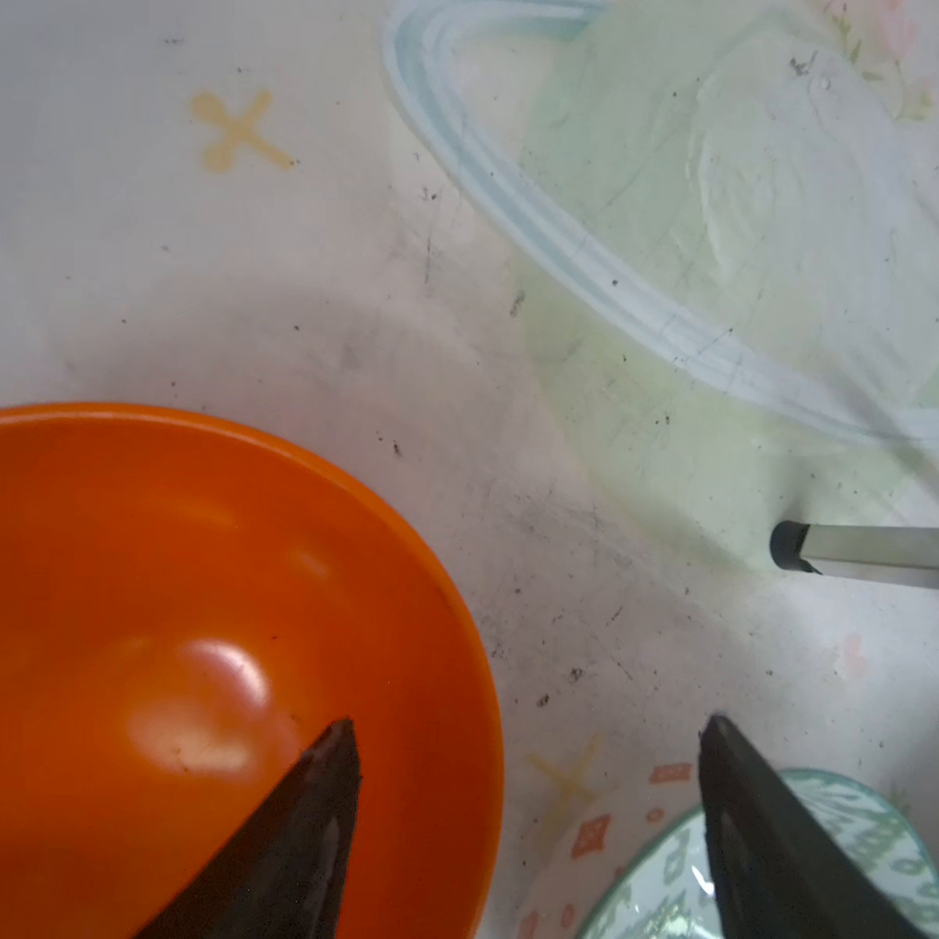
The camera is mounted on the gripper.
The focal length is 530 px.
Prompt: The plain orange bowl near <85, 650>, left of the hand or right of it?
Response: I'd say left.

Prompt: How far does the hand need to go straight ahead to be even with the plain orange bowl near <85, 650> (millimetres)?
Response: Estimated 20mm.

